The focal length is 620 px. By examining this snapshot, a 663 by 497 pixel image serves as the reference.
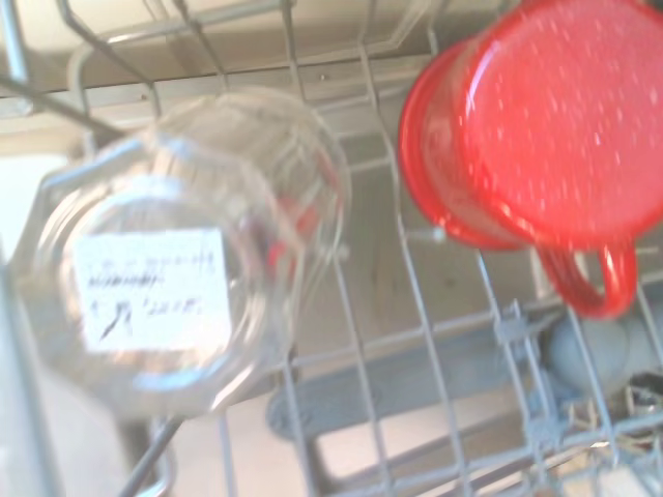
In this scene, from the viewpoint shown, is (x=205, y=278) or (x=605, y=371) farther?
(x=605, y=371)

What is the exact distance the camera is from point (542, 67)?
0.191 metres

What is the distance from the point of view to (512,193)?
0.192 meters

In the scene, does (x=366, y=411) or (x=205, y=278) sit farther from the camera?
(x=366, y=411)

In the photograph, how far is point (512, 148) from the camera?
191 mm

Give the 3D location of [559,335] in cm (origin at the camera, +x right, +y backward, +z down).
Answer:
(9.9, -28.2, 3.8)

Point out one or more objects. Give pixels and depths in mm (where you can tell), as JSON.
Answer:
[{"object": "mug", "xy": [538, 124], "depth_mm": 192}, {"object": "clear glass jar", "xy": [175, 255]}]

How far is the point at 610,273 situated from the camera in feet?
0.676

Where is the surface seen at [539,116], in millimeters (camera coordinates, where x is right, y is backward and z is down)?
(61, -191, -42)

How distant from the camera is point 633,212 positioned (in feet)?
0.641

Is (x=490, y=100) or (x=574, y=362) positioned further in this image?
(x=574, y=362)

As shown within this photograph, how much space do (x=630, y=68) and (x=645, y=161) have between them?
0.094 ft

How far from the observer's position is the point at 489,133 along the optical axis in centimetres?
19.1

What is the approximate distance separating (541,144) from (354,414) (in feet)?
0.580

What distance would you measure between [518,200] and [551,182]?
0.012 metres

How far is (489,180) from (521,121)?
2.0cm

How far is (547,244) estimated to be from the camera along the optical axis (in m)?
0.196

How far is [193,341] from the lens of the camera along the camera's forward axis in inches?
5.66
